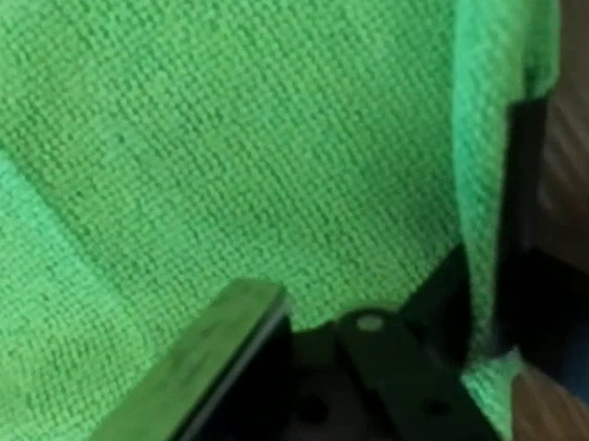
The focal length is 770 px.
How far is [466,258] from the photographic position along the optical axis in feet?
0.487

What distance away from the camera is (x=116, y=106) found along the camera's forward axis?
6.20 inches

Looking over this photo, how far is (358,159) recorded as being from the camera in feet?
0.504

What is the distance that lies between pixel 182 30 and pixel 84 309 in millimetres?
66

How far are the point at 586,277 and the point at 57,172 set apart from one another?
0.107 m

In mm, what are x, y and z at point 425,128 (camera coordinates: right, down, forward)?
(26, -18, 150)

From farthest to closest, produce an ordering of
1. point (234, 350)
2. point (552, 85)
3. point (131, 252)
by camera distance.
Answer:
1. point (131, 252)
2. point (552, 85)
3. point (234, 350)

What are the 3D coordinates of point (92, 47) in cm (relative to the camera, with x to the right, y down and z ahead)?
(-3.9, -3.4, 15.5)

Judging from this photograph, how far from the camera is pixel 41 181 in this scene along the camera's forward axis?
164 mm

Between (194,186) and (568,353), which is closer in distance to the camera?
(568,353)

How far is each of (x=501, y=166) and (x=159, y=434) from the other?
0.079 metres

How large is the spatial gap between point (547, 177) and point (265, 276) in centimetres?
6.3

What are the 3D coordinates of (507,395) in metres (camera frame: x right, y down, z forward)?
(0.027, 0.023, 0.097)

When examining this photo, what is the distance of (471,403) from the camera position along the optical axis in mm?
97

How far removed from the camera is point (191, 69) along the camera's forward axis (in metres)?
0.153

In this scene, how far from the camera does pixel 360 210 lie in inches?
6.19

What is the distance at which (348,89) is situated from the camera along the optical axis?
149mm

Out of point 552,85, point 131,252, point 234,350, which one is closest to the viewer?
point 234,350

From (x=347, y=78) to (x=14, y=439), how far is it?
4.40 inches

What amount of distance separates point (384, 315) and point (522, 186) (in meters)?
0.039

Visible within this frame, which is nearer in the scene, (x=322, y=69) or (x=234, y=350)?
(x=234, y=350)

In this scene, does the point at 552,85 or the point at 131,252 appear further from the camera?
the point at 131,252

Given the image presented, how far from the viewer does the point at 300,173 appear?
0.513 feet
